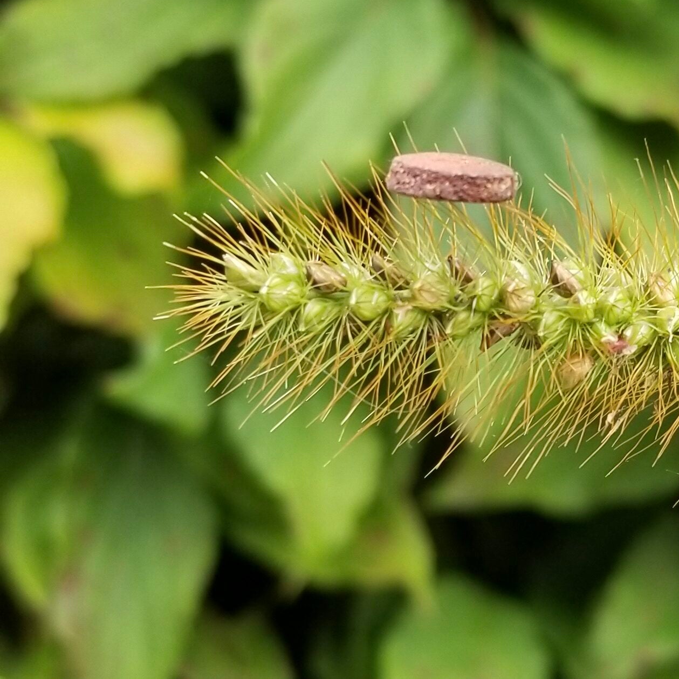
line length the round tablet seen at x=452, y=177 to the yellow-green leaf seen at x=106, y=251 - 10.6 cm
